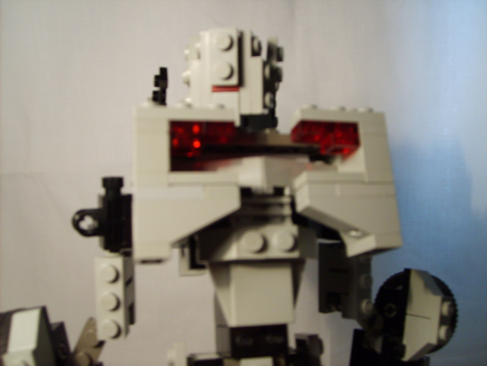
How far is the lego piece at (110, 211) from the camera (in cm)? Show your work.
Opposite edges: (110, 177), (110, 252)
True span ≈ 2.2 cm
Apparent span = 252 − 177 = 75 px
Focal length ≈ 490 px
Distance = focal length × true span ÷ apparent span = 490 × 2.2 ÷ 75 = 14.4 cm
